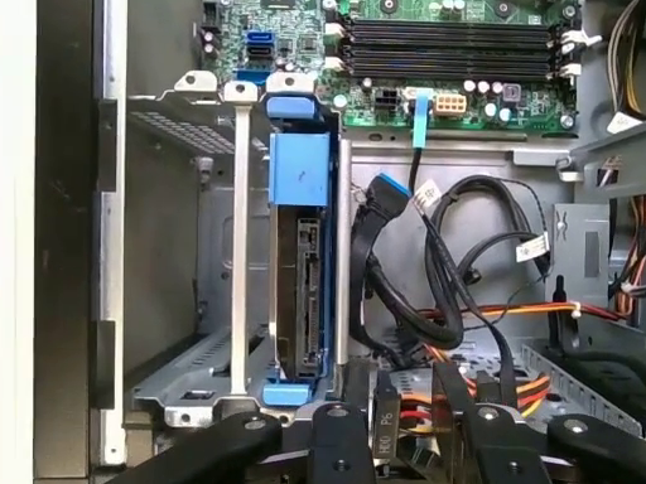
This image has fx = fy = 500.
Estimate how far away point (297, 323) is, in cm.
18.9
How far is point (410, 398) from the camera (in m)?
0.173
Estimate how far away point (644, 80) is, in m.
0.337
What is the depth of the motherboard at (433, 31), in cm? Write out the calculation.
Physical span ≈ 22.9 cm
Edge pixels: (203, 18), (559, 39)
Apparent span = √((559 - 203)² + (39 - 18)²) = 357 px
Distance = focal length · physical span / apparent span = 500 · 22.9 / 357 = 32.1 cm
